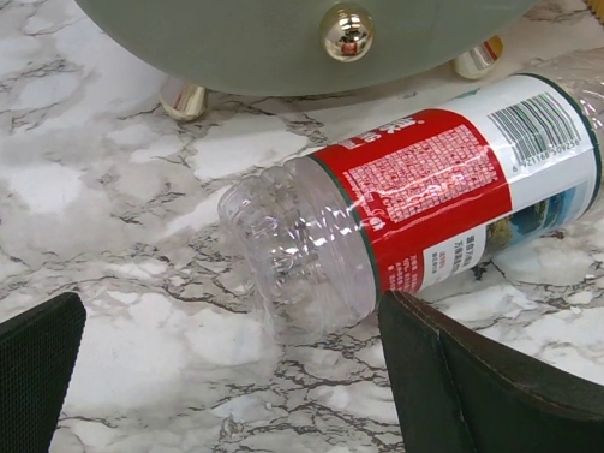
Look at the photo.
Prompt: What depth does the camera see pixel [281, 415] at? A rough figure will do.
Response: roughly 19 cm

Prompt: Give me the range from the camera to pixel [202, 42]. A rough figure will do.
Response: roughly 22 cm

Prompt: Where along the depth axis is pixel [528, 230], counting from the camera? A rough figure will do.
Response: roughly 19 cm

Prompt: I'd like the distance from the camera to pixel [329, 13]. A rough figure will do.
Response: roughly 22 cm

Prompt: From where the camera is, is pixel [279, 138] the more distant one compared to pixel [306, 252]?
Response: yes

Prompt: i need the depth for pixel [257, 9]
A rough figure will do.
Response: roughly 21 cm

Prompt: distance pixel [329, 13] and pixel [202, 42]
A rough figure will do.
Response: roughly 5 cm

